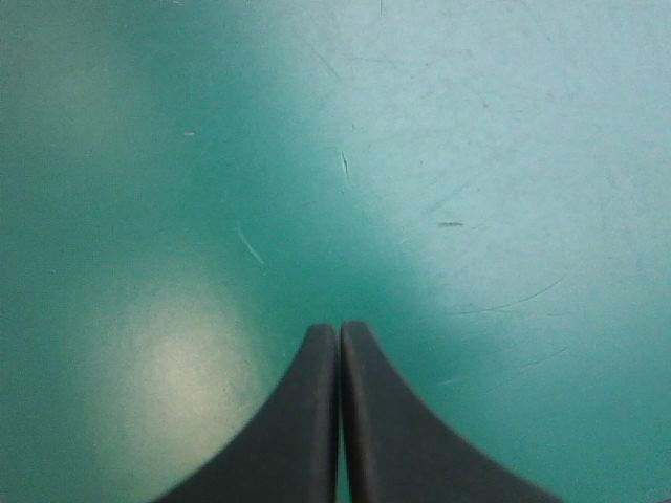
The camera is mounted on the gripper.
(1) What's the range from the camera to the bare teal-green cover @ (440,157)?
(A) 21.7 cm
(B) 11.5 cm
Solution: (A) 21.7 cm
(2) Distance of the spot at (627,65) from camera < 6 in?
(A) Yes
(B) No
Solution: (B) No
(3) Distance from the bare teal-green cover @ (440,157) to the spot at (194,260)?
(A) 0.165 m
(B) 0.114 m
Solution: (B) 0.114 m
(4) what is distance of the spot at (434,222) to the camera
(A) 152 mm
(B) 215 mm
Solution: (B) 215 mm
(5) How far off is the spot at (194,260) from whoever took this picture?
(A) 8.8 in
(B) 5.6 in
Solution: (A) 8.8 in
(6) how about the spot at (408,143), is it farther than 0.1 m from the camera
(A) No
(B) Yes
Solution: (B) Yes
